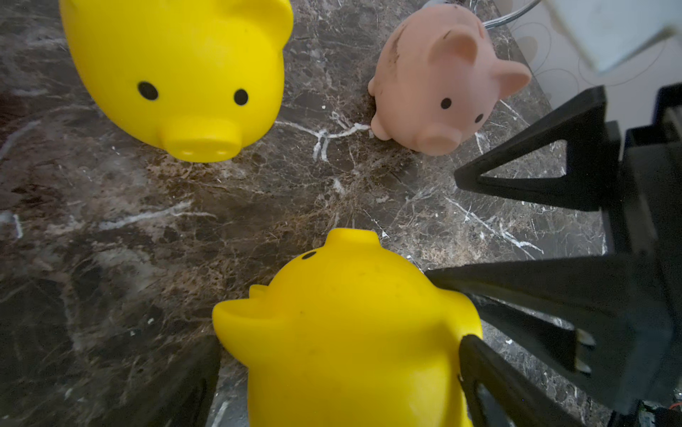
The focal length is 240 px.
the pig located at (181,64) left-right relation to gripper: left
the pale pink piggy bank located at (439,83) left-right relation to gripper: right
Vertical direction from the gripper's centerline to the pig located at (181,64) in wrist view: up
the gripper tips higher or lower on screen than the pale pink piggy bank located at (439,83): lower
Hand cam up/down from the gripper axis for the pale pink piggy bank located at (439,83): up
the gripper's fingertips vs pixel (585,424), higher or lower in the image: higher
